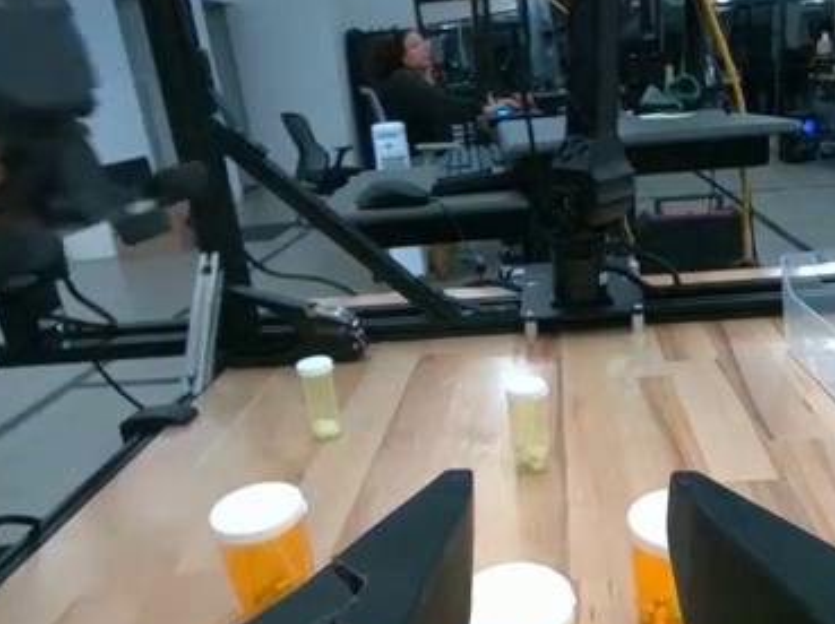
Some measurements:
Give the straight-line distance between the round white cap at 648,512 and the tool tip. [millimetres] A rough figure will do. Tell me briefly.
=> 214 mm, roughly.
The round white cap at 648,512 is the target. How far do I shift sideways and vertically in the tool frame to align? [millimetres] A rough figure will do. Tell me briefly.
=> It's 47 mm to the right and 111 mm down.
